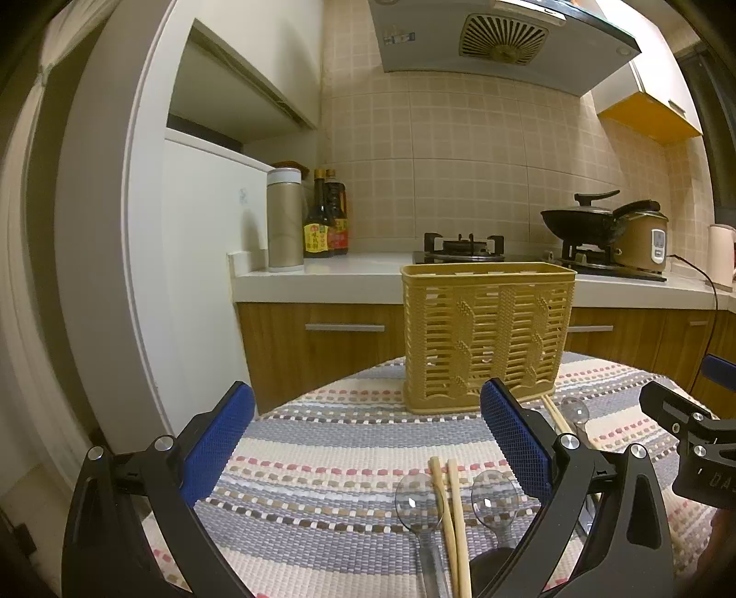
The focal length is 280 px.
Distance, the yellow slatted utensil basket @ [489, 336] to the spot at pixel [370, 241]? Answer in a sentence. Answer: From the yellow slatted utensil basket @ [489, 336] to the spot at pixel [370, 241] it is 833 millimeters.
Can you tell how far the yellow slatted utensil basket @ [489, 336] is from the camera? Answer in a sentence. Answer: The yellow slatted utensil basket @ [489, 336] lies at roughly 250 millimeters from the camera.
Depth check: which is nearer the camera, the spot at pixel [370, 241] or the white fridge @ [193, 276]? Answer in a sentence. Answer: From the camera's viewpoint, the closer of the spot at pixel [370, 241] and the white fridge @ [193, 276] is the white fridge @ [193, 276].
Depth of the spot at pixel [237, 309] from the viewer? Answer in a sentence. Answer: Seen from the camera, the spot at pixel [237, 309] lies at a depth of 523 millimeters.
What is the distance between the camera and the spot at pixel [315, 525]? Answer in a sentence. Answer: Seen from the camera, the spot at pixel [315, 525] lies at a depth of 153 millimeters.
